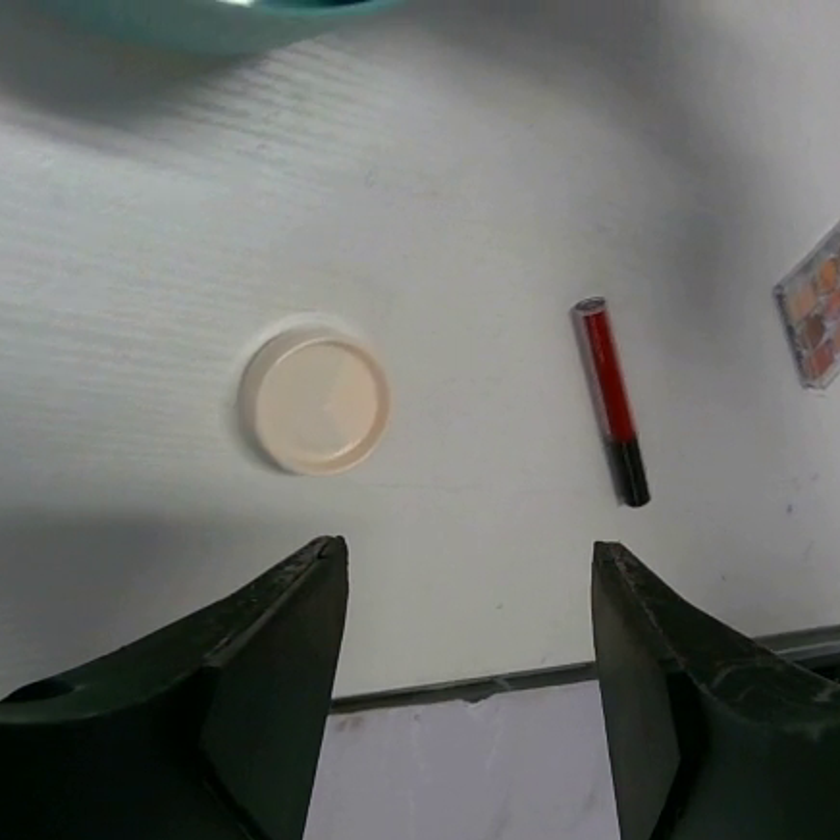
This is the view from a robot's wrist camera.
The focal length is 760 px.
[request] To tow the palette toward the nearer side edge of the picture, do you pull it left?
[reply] No.
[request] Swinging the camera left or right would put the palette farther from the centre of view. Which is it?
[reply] Left.
